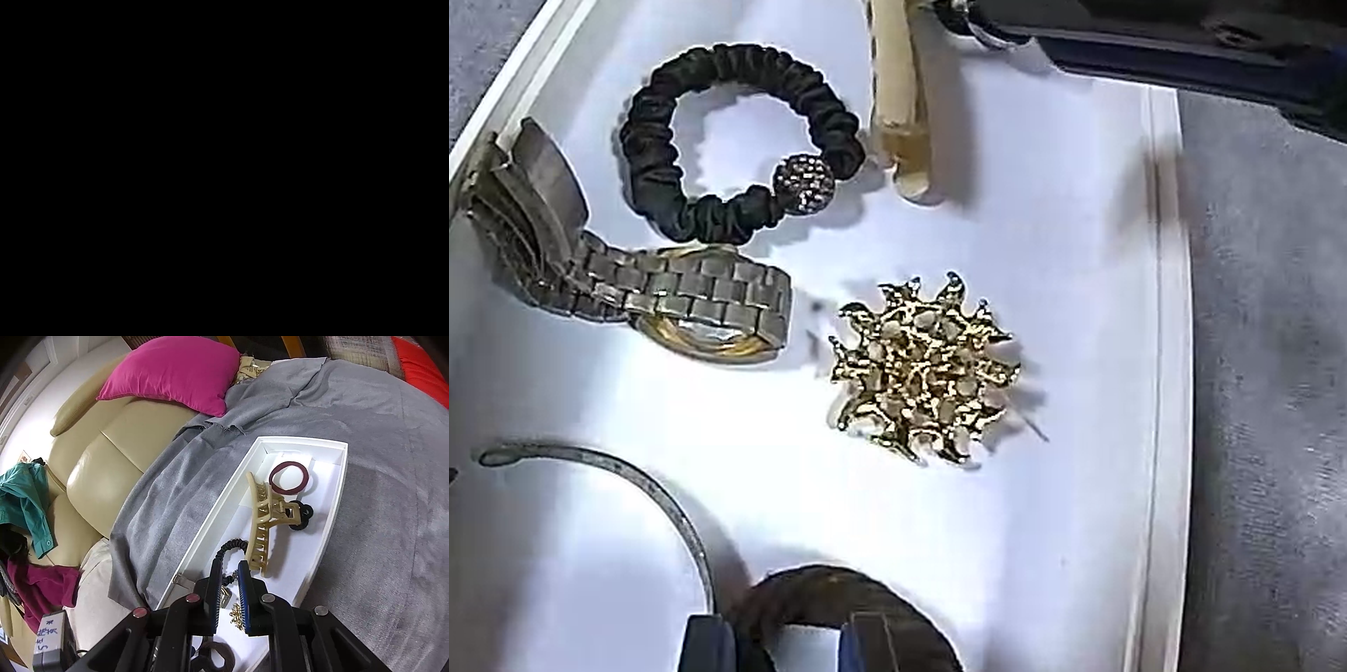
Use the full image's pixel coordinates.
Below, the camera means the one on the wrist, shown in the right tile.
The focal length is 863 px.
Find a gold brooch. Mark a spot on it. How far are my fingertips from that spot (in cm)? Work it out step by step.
Where the fingertips would meet: at (773, 644), depth ≈ 13.1 cm
Gold brooch: at (924, 371), depth ≈ 16.8 cm
Ahead = object depth - fingertip depth = 16.8 - 13.1 = 3.7 cm
Right of the fingertips ≈ 3.0 cm
Down from the fingertips ≈ -4.4 cm
Distance = √(ahead² + right² + down²) = √(3.7² + 3.0² + (-4.4)²) = 6.5 cm
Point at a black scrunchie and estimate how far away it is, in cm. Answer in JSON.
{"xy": [735, 140], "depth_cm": 19.1}
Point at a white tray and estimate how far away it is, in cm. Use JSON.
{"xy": [1163, 357], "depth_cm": 15.1}
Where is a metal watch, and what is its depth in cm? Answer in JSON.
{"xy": [623, 274], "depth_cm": 16.3}
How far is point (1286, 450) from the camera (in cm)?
19.3
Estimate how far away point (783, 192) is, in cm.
18.0
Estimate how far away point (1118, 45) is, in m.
0.118
